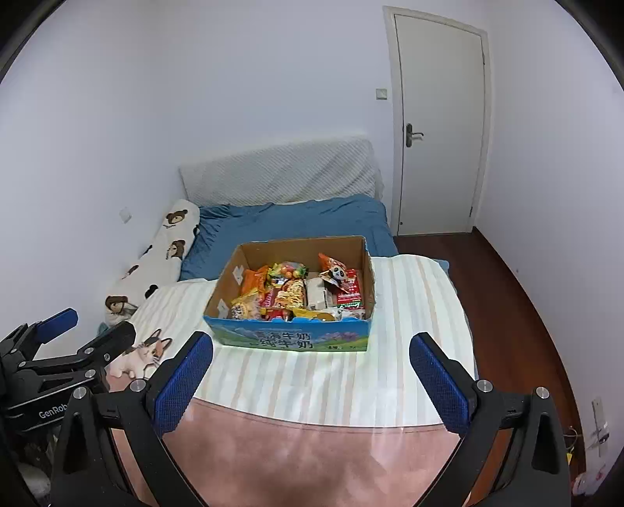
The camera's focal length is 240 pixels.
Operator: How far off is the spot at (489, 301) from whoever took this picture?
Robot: 4.7ft from the camera.
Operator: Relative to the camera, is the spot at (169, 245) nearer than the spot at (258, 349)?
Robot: No.
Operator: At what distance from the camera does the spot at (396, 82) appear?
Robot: Close to 4.2ft.
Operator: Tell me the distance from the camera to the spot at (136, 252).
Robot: About 4.1ft.
